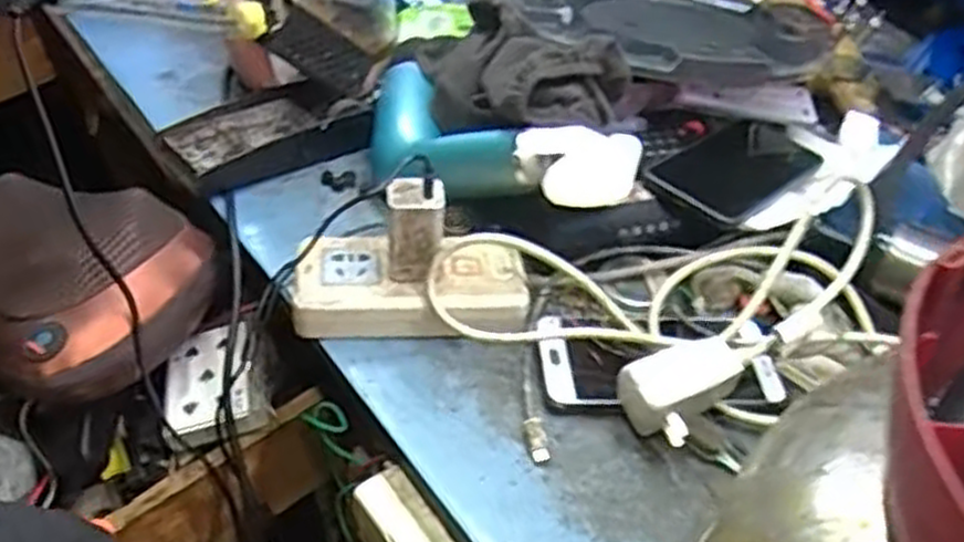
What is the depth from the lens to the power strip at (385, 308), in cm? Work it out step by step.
Opposite edges: (292, 290), (529, 290)
Actual size across the view ≈ 15.4 cm
Size in the image = 529 − 292 = 237 px
Focal length ≈ 870 px
Depth = focal length × actual size ÷ size in the image = 870 × 15.4 ÷ 237 = 56.5 cm
